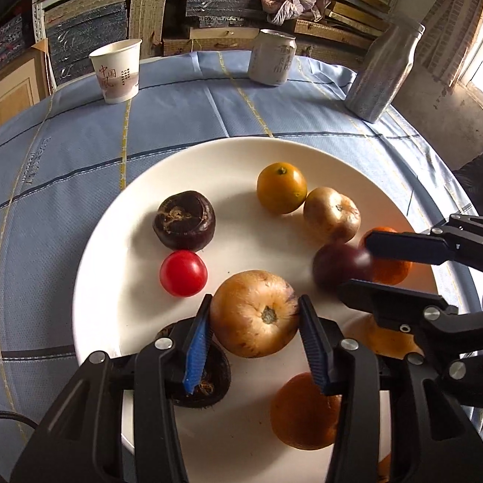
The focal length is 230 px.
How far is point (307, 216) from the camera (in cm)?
15.5
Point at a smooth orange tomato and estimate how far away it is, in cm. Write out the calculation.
Pixel: (281, 181)
Edge pixels: (269, 165), (292, 211)
Size in pixels = √((292 − 269)² + (211 − 165)²) = 51 px
True size ≈ 3.6 cm
Depth = focal length × true size / size in pixels = 230 × 3.6 / 51 = 16.2 cm
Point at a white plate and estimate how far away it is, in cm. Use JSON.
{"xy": [122, 305], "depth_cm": 11.7}
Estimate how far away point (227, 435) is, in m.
0.099
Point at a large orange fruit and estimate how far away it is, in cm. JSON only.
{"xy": [303, 416], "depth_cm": 8.0}
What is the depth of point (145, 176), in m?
0.134
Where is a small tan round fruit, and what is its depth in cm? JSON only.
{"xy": [254, 307], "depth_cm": 10.0}
